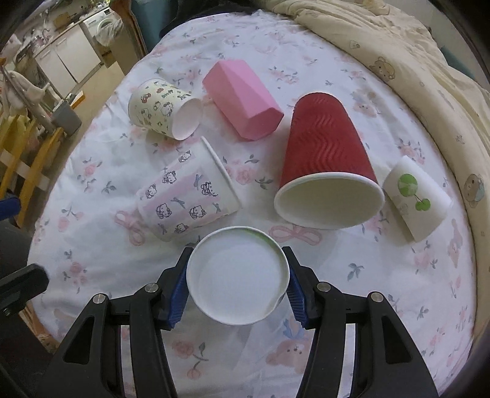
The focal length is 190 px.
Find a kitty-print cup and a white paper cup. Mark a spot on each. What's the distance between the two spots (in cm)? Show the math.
Kitty-print cup: pixel (183, 196), depth ≈ 12.5 cm
White paper cup: pixel (237, 275), depth ≈ 8.6 cm
Difference in the image plane ≈ 5.4 cm
Depth difference = 12.5 - 8.6 = 3.9 cm
Total distance = sqrt(difference in the image plane^2 + depth difference^2) = sqrt(5.4^2 + 3.9^2) = 6.7 cm
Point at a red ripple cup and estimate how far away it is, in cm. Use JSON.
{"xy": [324, 153], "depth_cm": 11.1}
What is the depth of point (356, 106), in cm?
22.7
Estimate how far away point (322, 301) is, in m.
0.07
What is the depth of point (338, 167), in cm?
10.1
